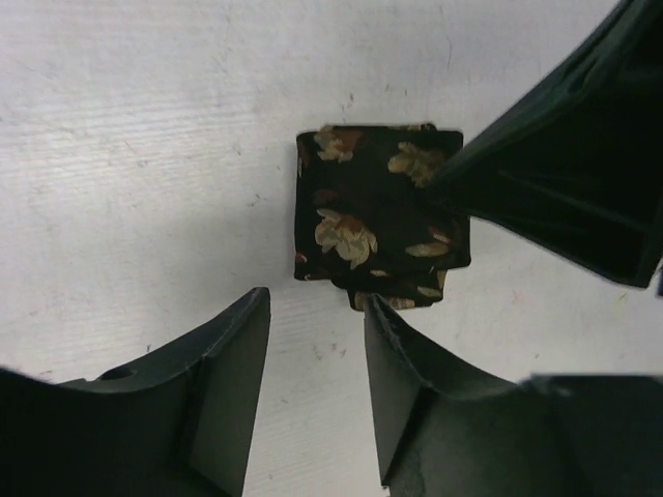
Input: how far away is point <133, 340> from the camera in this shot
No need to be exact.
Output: Roughly 0.22 meters.
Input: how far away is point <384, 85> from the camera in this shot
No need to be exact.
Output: Roughly 0.24 meters.
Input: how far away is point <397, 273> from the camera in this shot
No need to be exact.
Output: Roughly 0.20 meters.
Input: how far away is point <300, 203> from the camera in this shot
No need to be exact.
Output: Roughly 0.20 meters.
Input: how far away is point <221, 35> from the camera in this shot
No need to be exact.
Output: Roughly 0.21 meters.
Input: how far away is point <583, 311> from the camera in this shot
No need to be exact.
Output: Roughly 0.31 meters.
